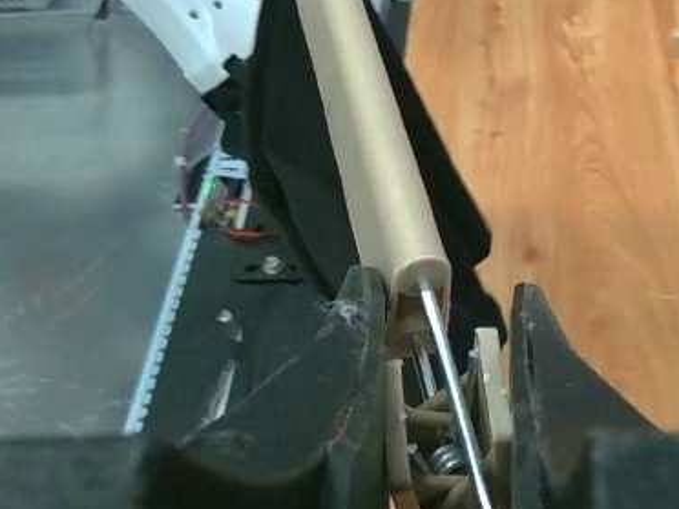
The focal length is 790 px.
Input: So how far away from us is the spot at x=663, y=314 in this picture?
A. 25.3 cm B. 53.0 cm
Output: B
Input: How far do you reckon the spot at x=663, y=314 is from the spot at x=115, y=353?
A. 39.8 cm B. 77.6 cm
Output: A
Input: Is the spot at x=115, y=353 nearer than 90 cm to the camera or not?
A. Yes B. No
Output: A
